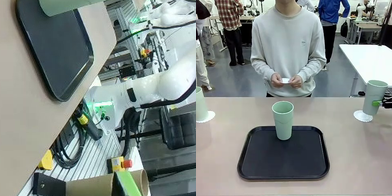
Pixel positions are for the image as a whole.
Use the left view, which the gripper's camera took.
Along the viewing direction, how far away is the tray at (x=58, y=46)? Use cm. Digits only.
69.1
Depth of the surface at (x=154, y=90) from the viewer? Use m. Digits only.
1.119
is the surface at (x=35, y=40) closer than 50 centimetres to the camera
no
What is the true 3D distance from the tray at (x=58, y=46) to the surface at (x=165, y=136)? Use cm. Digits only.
288.9
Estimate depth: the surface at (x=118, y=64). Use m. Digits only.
3.100
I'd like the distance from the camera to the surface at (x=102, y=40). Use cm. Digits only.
105.2
